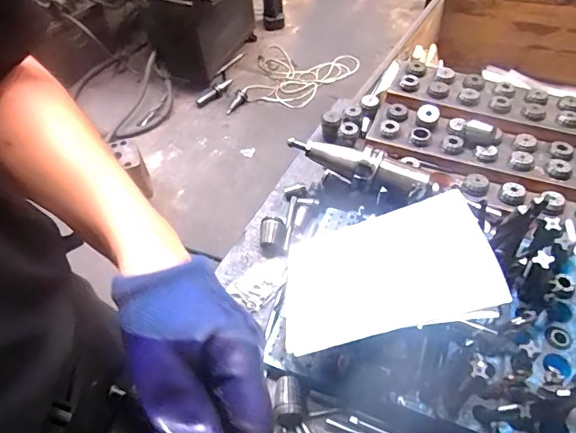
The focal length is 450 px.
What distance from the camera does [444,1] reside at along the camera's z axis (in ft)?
4.407

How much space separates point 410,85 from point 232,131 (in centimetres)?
134.4

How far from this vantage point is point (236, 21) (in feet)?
6.377

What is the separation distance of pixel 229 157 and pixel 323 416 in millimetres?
1479

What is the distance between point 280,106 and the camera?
2.015 metres

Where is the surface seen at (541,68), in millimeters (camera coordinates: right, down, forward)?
(790, -461, 1400)

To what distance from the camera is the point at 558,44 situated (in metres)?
1.317

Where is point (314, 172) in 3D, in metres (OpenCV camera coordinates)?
(0.040, -0.065, 0.664)

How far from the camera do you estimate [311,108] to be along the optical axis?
1.992 meters

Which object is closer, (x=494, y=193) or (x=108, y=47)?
(x=494, y=193)

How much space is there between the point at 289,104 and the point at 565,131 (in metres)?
1.503

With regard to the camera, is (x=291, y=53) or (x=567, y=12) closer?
(x=567, y=12)

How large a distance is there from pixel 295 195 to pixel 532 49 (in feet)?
3.759

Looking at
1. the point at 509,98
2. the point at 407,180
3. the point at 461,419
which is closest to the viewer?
the point at 461,419

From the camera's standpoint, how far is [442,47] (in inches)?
60.37

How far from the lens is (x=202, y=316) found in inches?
10.20

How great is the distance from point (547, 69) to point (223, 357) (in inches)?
59.21

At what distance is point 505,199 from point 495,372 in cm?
23.1

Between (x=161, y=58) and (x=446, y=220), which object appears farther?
(x=161, y=58)

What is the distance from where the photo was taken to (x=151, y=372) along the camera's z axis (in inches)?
9.95

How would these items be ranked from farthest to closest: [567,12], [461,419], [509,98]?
[567,12] > [509,98] > [461,419]

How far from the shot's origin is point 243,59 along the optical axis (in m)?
2.115

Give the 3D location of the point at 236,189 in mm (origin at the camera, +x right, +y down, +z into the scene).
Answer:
(-198, -106, 1744)
